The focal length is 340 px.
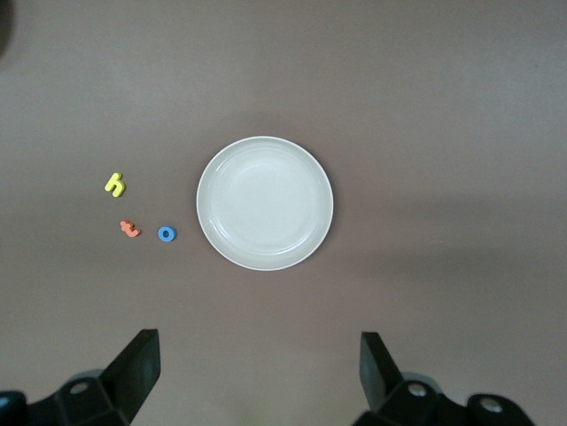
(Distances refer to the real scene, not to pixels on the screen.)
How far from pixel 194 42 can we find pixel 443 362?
0.629 m

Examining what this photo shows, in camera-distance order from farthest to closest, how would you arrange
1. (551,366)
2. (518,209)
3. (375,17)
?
1. (551,366)
2. (518,209)
3. (375,17)

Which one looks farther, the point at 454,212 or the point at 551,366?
the point at 551,366

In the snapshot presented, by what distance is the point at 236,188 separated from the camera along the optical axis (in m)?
0.513

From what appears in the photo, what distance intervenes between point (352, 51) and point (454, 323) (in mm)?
445

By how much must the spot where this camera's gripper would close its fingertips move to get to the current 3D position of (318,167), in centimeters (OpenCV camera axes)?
(5.6, -12.5, 31.4)

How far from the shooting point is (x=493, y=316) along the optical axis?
0.541 metres

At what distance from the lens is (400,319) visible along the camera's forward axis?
1.815 feet

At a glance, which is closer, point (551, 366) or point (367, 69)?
point (367, 69)

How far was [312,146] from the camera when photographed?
49.6 cm

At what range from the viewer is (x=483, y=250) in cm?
51.6

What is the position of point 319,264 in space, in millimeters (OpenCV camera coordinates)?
(53, 79, 539)

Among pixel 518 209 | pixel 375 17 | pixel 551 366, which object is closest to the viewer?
pixel 375 17

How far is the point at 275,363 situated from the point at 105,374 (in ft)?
1.701

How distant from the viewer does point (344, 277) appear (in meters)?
0.542

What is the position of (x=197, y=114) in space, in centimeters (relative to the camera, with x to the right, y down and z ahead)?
(-12.8, -14.4, 49.5)

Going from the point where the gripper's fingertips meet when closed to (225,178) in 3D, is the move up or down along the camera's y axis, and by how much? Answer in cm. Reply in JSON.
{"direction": "up", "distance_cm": 11.2}

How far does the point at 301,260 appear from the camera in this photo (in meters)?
0.516

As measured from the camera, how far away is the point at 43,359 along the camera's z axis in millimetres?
620

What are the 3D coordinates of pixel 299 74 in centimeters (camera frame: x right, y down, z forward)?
(2.0, -19.3, 47.3)

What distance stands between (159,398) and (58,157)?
45.2cm

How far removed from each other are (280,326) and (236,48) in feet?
1.413

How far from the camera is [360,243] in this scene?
20.72 inches

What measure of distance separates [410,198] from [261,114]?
0.818ft

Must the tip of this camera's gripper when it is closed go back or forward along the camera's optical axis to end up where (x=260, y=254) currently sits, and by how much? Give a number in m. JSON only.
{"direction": "forward", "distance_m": 0.368}

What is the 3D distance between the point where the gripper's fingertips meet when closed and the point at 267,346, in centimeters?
45.0
